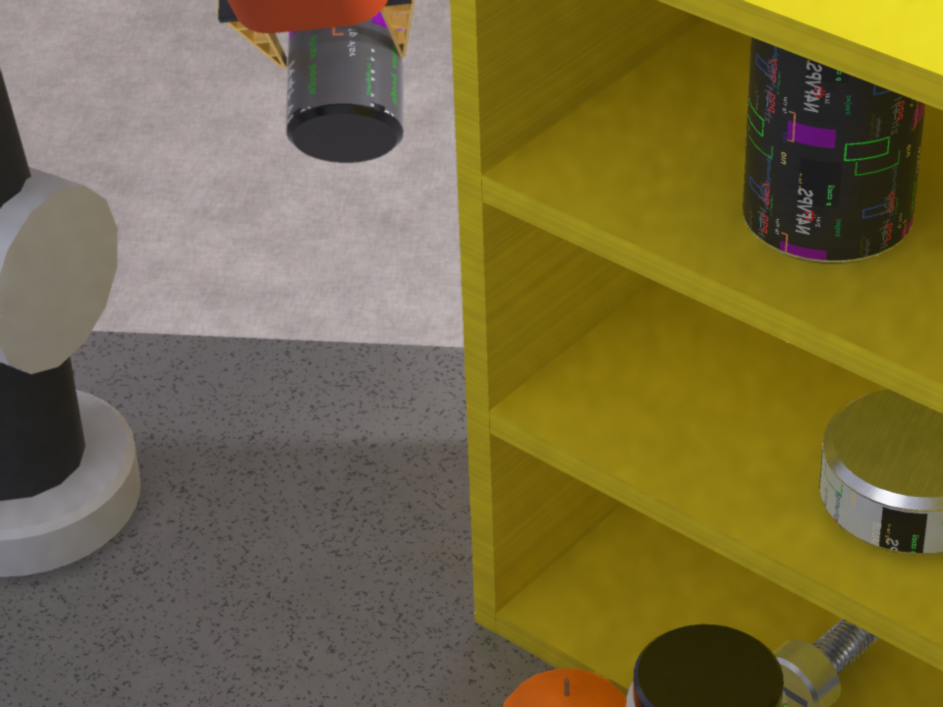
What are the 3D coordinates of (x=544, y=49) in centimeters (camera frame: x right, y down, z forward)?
(3.3, -13.8, 108.4)

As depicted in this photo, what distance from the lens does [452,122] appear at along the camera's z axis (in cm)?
278.2

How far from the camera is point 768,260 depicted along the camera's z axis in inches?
40.43

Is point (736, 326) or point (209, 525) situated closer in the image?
point (736, 326)

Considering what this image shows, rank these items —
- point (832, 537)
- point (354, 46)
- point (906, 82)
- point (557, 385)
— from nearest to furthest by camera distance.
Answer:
point (906, 82), point (832, 537), point (557, 385), point (354, 46)

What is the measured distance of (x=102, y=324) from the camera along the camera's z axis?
98.46 inches

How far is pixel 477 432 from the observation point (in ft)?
3.891

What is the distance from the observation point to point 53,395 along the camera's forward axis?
1.285 metres

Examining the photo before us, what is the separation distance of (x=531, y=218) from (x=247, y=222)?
1587mm

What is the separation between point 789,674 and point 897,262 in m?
0.249

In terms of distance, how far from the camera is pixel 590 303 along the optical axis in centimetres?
120.7

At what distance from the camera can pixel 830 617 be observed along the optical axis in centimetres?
124.8

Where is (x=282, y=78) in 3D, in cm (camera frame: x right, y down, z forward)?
(-22.7, -33.0, 286.9)

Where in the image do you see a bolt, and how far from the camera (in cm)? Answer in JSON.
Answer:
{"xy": [820, 664], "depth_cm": 117.4}

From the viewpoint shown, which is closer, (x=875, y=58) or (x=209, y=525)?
(x=875, y=58)

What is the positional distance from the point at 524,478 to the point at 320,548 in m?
0.154

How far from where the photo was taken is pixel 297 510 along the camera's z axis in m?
1.347

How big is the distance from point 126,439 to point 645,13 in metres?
0.405
